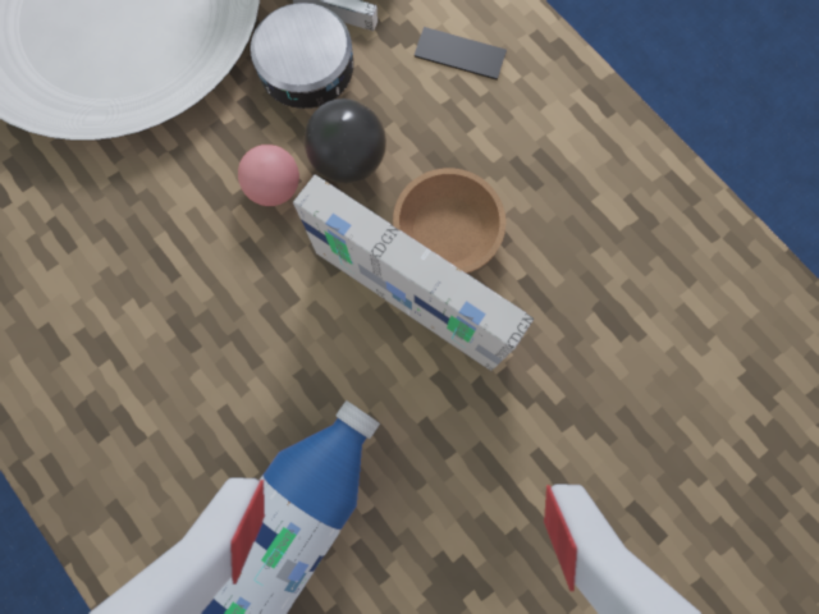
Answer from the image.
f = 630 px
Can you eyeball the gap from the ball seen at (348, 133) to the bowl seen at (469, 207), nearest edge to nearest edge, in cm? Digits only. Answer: 2.9
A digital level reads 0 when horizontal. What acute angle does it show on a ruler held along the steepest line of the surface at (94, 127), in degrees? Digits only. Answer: 29
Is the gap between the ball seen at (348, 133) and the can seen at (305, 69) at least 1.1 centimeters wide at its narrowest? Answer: Yes.
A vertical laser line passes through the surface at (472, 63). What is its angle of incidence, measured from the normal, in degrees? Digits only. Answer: 1
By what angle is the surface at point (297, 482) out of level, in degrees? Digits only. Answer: 12
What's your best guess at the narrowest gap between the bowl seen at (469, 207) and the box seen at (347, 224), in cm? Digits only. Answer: 0.8
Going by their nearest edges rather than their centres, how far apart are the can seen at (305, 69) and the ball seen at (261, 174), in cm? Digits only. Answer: 5.0
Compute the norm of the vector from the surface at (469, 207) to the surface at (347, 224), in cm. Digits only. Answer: 14.8
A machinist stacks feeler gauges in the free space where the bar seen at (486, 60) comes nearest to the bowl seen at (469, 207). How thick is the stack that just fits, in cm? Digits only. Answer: 10.9
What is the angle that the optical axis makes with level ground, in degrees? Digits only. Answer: 77
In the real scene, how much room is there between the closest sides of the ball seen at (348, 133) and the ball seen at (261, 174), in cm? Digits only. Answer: 1.0
